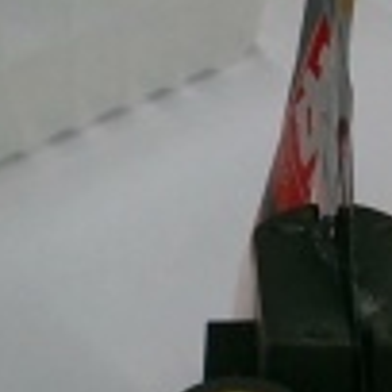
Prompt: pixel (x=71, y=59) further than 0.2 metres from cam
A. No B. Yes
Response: B. Yes

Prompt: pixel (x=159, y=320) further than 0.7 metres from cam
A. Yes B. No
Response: B. No

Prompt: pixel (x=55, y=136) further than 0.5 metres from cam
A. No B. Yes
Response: A. No

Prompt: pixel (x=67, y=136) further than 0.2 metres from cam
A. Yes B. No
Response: A. Yes

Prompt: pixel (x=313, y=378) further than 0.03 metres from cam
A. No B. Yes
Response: B. Yes

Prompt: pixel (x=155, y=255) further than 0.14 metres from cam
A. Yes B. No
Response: A. Yes

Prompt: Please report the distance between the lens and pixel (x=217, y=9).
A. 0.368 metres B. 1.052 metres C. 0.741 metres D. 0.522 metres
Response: A. 0.368 metres

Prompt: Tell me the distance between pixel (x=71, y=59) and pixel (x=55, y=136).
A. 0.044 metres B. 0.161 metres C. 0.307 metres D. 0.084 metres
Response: A. 0.044 metres

